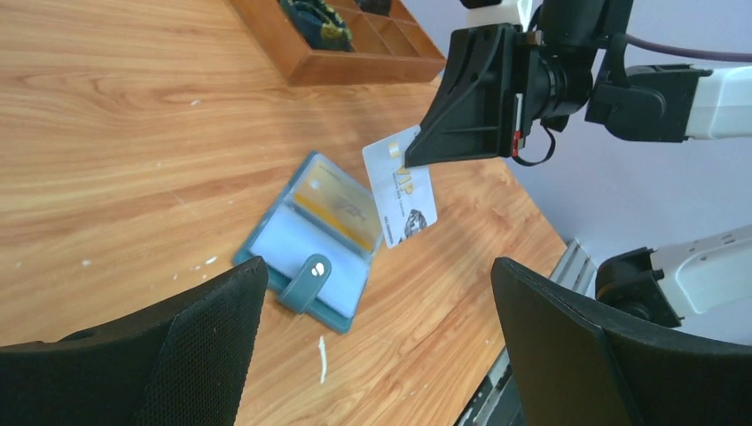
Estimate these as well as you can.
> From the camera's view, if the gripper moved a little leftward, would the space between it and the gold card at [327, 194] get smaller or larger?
Smaller
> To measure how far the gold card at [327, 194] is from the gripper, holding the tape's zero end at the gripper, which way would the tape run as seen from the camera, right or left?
Left
